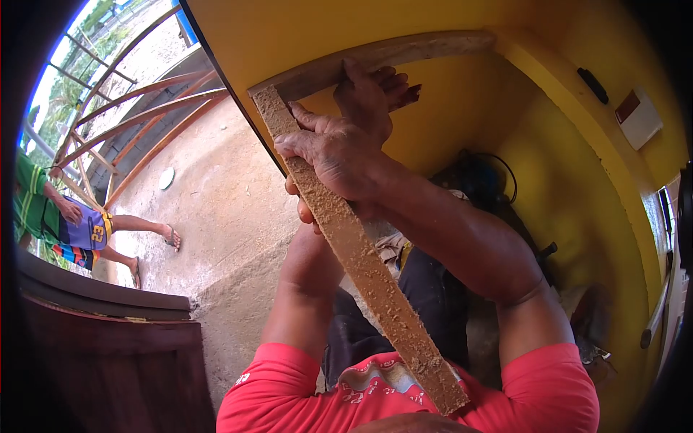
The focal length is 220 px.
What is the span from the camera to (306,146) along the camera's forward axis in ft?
0.532

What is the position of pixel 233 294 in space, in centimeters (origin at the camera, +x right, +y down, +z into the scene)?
(-51.3, 33.2, 81.4)

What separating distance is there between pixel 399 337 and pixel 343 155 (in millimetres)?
139

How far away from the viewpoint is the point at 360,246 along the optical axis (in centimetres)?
16.2

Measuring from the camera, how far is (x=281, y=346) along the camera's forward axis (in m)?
0.194

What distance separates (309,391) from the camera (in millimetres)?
174

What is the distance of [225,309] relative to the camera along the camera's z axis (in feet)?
2.570

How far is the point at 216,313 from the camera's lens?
0.772 m

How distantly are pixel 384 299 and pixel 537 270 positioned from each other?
18.4 cm

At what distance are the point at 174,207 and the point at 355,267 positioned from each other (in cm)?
147.9

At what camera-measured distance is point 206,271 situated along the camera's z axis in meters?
0.909

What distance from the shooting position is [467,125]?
776mm

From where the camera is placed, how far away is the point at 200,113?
3.652ft

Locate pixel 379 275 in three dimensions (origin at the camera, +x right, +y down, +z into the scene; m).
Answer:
(0.019, 0.042, 0.156)

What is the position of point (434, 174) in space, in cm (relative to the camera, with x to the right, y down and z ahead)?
(35.0, -18.4, 89.9)
